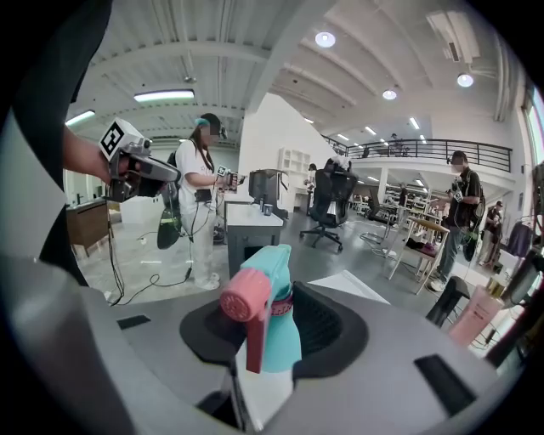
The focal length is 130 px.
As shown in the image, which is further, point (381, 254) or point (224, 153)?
point (224, 153)

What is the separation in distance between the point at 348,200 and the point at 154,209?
419.8cm

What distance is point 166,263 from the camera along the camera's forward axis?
139.5cm

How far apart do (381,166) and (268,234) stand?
6.532m

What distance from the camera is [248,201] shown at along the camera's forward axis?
2134mm

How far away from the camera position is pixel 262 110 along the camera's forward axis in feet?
9.216

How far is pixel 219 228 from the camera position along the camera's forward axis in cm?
247.7

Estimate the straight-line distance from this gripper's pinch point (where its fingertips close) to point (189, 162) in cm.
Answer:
100.8

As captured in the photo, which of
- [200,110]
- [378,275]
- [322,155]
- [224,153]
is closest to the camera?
[378,275]

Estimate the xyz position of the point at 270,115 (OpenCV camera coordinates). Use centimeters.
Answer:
(-9.5, -294.6, 303.1)

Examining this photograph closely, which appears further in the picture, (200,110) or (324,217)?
(200,110)

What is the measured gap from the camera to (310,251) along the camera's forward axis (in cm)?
164.6

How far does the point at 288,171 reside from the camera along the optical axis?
3.790m

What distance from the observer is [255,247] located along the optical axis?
4.187 ft

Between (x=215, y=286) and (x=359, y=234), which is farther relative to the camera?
(x=359, y=234)

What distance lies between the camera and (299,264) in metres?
1.326

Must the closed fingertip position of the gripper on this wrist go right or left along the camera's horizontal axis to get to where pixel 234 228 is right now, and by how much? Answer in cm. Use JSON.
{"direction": "left", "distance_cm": 27.4}

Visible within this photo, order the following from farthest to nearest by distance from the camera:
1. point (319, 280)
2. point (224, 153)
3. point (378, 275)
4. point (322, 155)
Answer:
point (224, 153) → point (322, 155) → point (378, 275) → point (319, 280)

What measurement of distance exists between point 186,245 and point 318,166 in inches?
171.27

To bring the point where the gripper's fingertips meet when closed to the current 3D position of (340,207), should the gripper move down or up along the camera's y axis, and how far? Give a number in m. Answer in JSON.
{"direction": "up", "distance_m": 0.211}

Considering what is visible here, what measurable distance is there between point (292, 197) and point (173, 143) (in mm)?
5376

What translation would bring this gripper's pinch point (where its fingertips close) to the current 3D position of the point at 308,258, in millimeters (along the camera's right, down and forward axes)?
(406, 402, 1347)

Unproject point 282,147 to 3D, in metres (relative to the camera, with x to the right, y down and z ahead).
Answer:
(0.251, -2.144, 3.503)

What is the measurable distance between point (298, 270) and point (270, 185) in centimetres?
182.8

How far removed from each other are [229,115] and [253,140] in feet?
3.159

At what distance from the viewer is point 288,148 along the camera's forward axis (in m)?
3.580

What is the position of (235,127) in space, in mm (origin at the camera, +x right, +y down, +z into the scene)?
(-1312, -3169, 3783)
